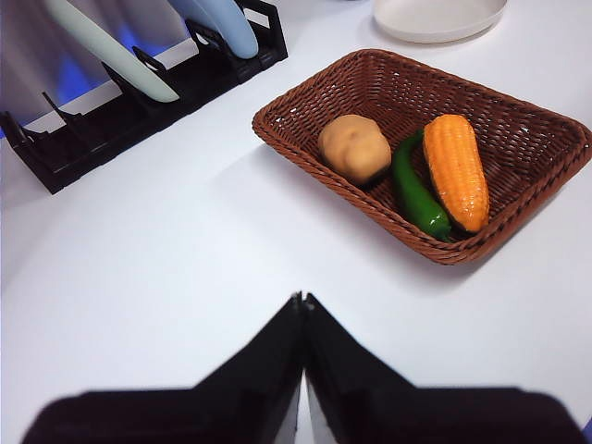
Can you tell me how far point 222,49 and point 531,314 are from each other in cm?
52.0

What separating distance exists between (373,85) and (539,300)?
0.32 m

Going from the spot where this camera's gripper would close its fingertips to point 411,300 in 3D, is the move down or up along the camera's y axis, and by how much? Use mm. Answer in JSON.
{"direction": "down", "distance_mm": 40}

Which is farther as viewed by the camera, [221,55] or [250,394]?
[221,55]

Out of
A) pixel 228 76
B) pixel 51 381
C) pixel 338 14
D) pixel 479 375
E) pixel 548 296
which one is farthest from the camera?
pixel 338 14

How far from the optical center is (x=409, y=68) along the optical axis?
18.86 inches

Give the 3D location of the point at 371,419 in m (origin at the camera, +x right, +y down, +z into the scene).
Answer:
(0.009, 0.025, 0.053)

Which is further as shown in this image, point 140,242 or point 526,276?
point 140,242

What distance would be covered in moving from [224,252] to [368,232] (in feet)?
0.49

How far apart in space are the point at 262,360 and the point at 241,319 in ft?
0.98

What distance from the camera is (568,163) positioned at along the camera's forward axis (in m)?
0.33

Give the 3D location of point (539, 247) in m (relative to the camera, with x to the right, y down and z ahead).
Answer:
(0.206, 0.022, 0.368)

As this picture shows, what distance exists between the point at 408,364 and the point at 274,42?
20.42 inches

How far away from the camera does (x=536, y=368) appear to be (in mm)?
306

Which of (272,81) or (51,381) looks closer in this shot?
(51,381)

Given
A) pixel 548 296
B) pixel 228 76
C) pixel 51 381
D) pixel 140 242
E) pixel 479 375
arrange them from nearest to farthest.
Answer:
pixel 479 375
pixel 548 296
pixel 51 381
pixel 140 242
pixel 228 76

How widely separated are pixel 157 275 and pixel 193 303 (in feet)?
0.20

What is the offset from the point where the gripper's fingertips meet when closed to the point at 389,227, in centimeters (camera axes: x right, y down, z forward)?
(7.1, -2.3, 21.2)

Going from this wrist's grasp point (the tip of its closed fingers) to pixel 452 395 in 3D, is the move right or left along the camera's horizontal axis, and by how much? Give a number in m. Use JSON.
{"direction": "right", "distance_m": 0.020}

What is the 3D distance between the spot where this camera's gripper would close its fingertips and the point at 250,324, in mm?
255

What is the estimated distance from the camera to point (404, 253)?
0.39m

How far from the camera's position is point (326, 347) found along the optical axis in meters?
0.09

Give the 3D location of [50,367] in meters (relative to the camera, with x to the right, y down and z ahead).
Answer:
(-0.230, 0.132, 0.384)

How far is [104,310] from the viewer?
414 mm

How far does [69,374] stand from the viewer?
1.232 feet

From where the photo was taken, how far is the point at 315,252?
1.351ft

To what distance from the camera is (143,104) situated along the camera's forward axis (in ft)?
1.89
